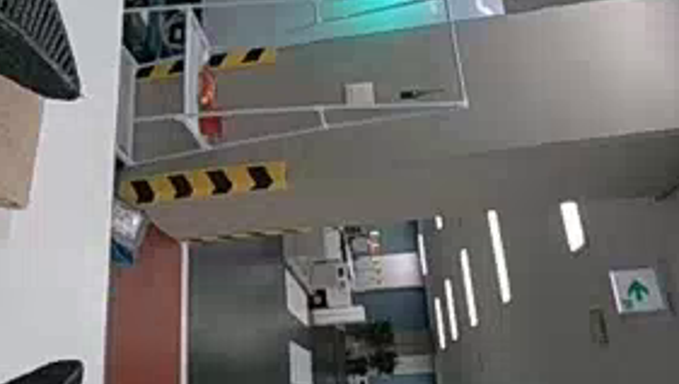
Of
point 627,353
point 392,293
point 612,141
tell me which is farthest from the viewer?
point 392,293

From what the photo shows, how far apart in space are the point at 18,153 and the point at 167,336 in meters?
2.806

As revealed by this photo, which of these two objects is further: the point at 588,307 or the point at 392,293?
the point at 392,293

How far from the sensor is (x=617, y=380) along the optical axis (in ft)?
11.984

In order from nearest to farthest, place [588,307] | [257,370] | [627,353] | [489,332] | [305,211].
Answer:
[305,211] < [627,353] < [588,307] < [257,370] < [489,332]

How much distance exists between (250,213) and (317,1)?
1068 mm

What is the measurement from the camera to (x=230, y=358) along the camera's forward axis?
161.67 inches

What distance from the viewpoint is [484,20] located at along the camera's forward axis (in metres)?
2.513

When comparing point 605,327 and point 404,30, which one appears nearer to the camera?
point 404,30

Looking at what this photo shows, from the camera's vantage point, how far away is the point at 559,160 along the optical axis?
243.5 centimetres

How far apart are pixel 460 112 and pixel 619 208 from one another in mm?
1695

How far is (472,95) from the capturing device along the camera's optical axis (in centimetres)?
237.8

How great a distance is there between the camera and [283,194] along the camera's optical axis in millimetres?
2487

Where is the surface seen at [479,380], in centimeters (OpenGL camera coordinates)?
(224.3, -305.5, -853.1)

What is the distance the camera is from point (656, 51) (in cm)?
236.8

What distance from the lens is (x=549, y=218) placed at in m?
4.790

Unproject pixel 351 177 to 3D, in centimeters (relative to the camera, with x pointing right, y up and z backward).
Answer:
(4.6, 6.2, -238.0)

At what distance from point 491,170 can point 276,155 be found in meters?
0.976

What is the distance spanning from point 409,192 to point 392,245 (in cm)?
1139.6

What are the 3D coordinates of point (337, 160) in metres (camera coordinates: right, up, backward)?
(-0.018, 0.135, -2.340)

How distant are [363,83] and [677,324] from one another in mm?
2118

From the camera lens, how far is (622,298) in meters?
2.919
